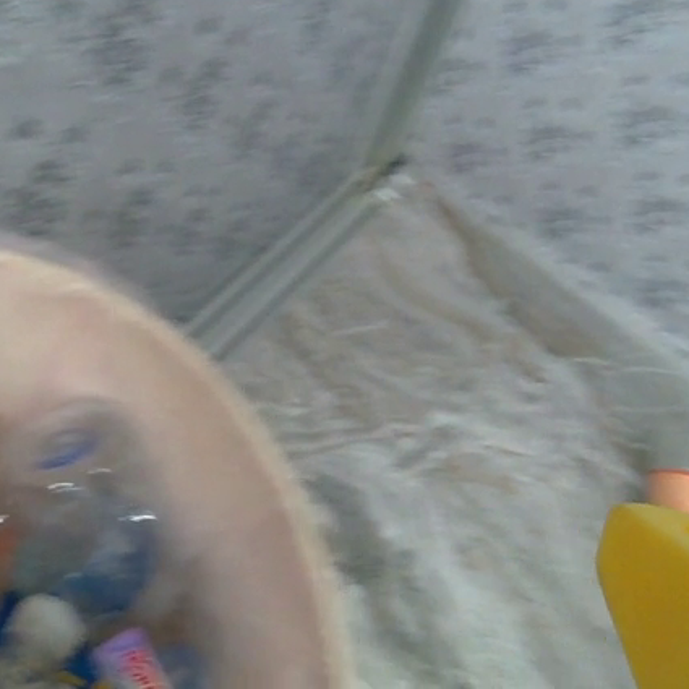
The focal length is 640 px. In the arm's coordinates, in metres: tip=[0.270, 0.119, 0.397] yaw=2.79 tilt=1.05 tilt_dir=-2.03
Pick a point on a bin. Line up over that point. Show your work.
Bin: at (237, 462)
Where the gripper would land: (174, 682)
Offset right in the picture: about 0.004 m
Offset up in the picture: about 0.048 m
Picture right, in the arm's axes = (cos(yaw), sin(yaw)) = (cos(2.79), sin(2.79)) = (-0.939, 0.344)
Picture up, in the arm's axes = (-sin(yaw), cos(yaw)) = (-0.344, -0.939)
Move = offset right * picture right + offset up * picture up = 0.004 * (-0.939, 0.344) + 0.048 * (-0.344, -0.939) = (-0.020, -0.044) m
New position = tip + move = (0.270, 0.119) + (-0.020, -0.044) = (0.250, 0.075) m
Distance to move = sqrt((-0.020)^2 + (-0.044)^2) = 0.048 m
Already lined up (within 0.02 m)? 0.048 >= 0.02, so no
